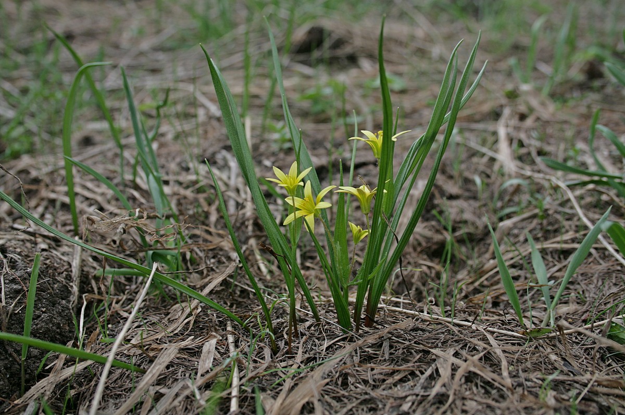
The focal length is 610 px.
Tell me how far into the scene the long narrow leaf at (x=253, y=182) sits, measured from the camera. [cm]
29.1 cm
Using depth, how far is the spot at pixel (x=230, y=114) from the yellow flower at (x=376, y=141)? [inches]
2.8 in
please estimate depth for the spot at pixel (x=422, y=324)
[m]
0.319 m
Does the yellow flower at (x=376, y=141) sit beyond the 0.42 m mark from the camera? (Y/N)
N
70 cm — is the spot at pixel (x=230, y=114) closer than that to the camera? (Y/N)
Y
